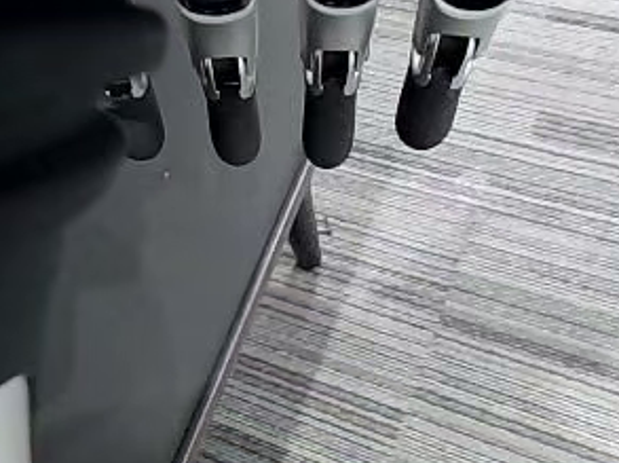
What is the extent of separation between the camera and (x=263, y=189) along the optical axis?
342mm

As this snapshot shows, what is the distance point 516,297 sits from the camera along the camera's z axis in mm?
594

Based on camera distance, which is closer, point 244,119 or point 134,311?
point 244,119

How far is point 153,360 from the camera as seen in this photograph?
270mm

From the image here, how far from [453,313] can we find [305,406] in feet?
0.51

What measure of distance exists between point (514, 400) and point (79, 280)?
1.458ft

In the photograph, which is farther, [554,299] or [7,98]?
[554,299]

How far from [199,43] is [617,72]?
62.6 cm

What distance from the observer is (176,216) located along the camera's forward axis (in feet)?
0.85

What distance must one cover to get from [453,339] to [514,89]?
0.856ft

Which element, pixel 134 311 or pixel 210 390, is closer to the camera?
pixel 134 311

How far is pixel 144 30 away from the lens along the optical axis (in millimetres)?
66

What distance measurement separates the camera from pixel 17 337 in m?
0.07

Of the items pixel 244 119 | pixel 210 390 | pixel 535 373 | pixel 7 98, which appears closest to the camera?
pixel 7 98

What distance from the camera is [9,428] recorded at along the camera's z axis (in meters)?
0.07

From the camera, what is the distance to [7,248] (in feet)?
0.21

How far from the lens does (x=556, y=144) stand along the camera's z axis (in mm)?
652

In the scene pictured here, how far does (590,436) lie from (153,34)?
0.56m

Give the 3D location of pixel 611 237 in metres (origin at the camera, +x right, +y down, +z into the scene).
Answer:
(0.266, 0.008, 0.605)

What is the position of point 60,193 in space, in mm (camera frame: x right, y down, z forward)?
(-24, -4, 65)

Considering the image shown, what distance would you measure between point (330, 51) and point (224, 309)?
0.21 meters

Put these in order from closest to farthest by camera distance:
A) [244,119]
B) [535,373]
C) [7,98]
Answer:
[7,98] < [244,119] < [535,373]

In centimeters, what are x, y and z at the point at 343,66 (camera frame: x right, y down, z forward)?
(0.7, -3.6, 15.3)
